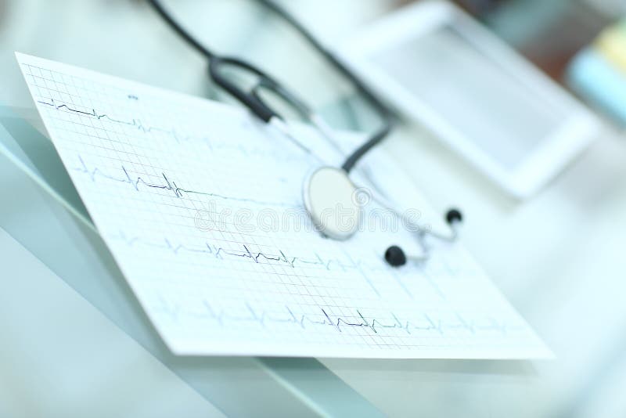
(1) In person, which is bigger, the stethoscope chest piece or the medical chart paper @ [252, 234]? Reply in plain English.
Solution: The medical chart paper, I'd say.
